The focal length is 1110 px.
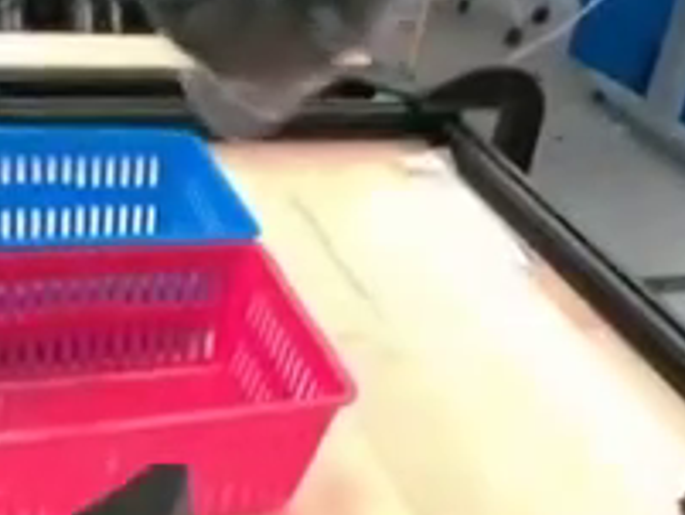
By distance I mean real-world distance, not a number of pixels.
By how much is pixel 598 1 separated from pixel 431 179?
2.825 metres

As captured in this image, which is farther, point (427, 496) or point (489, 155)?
point (489, 155)

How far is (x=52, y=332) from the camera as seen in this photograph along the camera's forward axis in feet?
1.404

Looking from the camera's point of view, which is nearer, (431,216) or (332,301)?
(332,301)

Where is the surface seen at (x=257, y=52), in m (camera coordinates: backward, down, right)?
(-0.286, -0.052, -0.022)

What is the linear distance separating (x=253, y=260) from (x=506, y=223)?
0.234 m

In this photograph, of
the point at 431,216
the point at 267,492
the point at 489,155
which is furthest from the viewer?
the point at 489,155

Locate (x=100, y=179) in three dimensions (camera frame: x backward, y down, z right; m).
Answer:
(-0.504, -0.035, -0.111)

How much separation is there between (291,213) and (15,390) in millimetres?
216

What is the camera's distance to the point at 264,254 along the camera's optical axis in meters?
0.435

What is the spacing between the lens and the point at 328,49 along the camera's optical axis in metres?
0.280

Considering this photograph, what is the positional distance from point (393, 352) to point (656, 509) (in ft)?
0.437

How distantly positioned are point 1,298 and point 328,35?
0.196 m

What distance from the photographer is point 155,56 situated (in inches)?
29.19

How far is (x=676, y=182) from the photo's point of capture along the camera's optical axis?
2.882m

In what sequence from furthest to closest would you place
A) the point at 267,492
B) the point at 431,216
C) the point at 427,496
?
the point at 431,216
the point at 427,496
the point at 267,492

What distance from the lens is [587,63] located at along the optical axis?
3.512 meters

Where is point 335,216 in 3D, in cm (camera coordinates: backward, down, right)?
(-60.8, -2.1, -0.4)

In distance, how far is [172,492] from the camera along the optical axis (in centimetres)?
9.6

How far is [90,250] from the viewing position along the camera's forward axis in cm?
41.9

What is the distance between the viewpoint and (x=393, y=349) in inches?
19.71

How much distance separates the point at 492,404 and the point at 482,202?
0.201 meters
